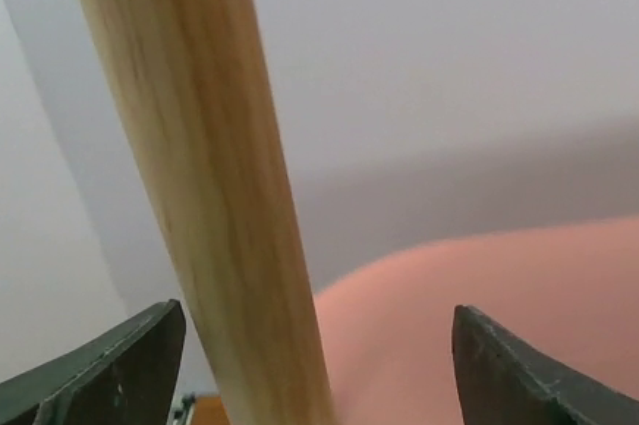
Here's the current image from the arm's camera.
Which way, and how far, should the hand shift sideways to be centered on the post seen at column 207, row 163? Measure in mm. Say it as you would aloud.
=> sixteen millimetres to the left
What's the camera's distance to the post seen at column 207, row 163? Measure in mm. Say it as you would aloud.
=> one hundred millimetres
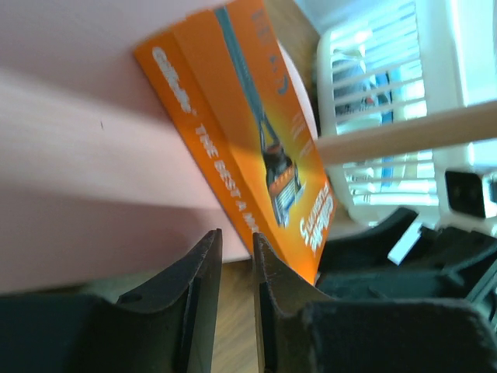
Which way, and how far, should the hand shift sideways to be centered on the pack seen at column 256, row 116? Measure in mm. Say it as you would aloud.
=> ten millimetres to the right
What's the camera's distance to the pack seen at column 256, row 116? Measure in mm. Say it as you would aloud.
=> one hundred seventy-one millimetres
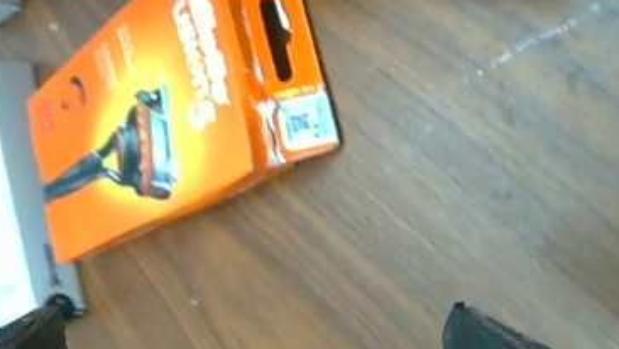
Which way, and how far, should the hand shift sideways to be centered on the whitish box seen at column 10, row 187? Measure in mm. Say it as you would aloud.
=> one hundred forty-eight millimetres to the left
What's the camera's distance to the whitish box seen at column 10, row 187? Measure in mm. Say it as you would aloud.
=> three hundred ninety-eight millimetres
